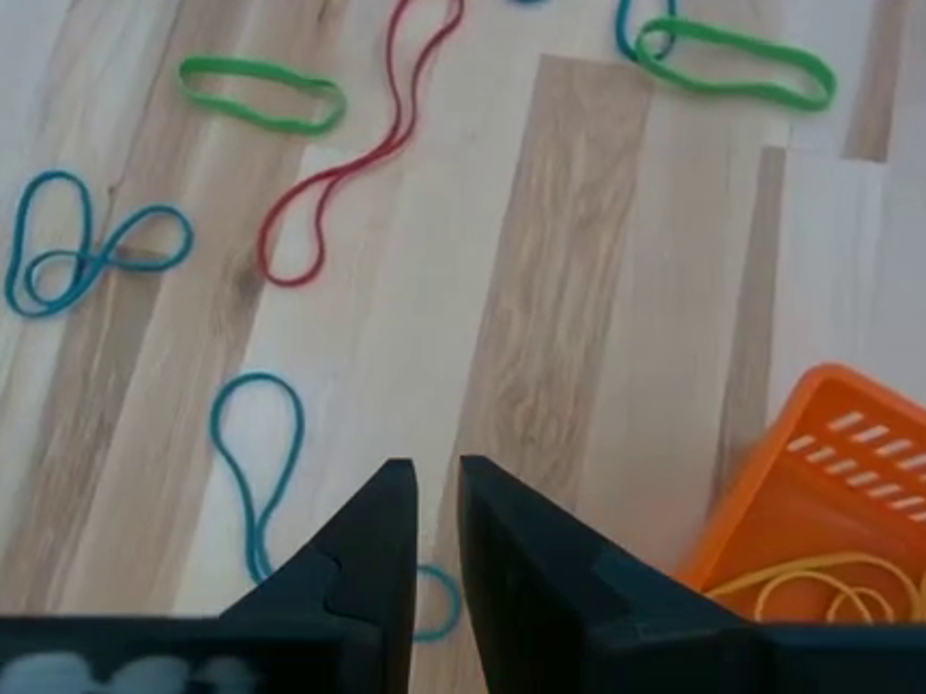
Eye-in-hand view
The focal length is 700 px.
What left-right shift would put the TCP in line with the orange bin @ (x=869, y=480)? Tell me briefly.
14.6 centimetres right, approximately.

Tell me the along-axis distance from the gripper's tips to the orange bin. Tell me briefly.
9.8 centimetres along the approach axis.

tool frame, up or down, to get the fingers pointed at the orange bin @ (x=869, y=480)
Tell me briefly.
Go down.

